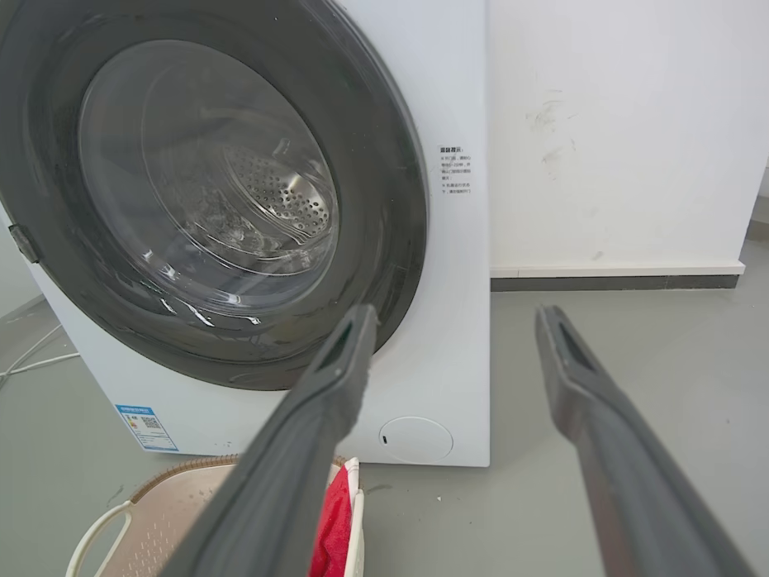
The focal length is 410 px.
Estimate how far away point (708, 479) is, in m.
0.638
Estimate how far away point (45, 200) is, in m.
0.452
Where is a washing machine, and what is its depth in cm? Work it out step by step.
Location: (224, 147)
Opposite edges: (8, 233), (487, 233)
Size in pixels = 487 − 8 = 479 px
Physical size ≈ 53.9 cm
Distance from the camera = focal length × physical size ÷ size in pixels = 410 × 53.9 ÷ 479 = 46.1 cm
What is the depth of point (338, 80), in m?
0.339
